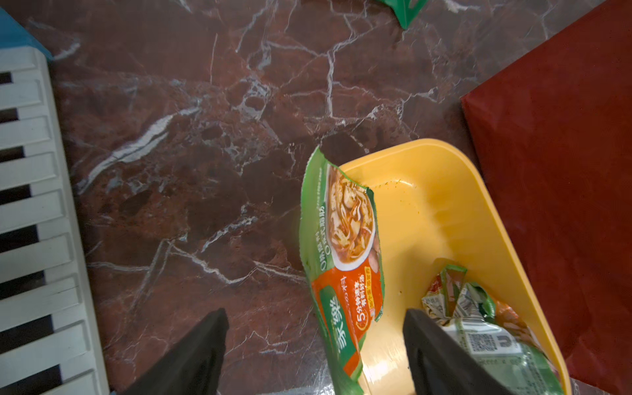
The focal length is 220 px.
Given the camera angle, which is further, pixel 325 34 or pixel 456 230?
pixel 325 34

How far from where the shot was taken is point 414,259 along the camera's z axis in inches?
9.12

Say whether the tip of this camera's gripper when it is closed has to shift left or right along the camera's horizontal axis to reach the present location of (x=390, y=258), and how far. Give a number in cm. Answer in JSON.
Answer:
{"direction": "right", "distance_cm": 7.7}

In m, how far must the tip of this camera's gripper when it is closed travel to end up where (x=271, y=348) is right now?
0.130

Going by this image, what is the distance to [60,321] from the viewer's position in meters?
0.157

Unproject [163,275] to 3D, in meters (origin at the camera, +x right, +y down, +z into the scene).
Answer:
(-0.129, 0.063, 0.189)

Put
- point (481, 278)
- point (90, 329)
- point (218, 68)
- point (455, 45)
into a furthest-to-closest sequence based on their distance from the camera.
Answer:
point (455, 45), point (218, 68), point (481, 278), point (90, 329)

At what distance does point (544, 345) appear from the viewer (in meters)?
0.180

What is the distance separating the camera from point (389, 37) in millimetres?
296

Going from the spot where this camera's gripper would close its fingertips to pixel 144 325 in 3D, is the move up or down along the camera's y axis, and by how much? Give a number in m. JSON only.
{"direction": "down", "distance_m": 0.047}

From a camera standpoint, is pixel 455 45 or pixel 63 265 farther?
pixel 455 45

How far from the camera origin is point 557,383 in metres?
0.142

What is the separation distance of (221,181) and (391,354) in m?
0.224

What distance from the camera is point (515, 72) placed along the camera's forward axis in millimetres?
230

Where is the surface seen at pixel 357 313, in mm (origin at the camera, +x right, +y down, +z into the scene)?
(33, 84, 169)

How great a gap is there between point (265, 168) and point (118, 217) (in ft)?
0.430

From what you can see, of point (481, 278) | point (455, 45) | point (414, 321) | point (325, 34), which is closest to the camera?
point (414, 321)

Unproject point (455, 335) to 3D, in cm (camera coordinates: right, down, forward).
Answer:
(10.7, 9.9, 16.9)

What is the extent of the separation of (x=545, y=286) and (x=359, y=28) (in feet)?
1.159

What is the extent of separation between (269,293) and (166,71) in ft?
0.757

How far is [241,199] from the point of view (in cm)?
21.5

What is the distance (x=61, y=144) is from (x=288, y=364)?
0.261m

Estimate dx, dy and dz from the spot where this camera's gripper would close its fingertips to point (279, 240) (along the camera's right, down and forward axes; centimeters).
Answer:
(-3.4, -1.1, 12.0)

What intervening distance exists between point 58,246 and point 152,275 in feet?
0.212

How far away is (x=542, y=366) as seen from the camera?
0.146 meters

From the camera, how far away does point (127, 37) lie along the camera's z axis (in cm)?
22.3
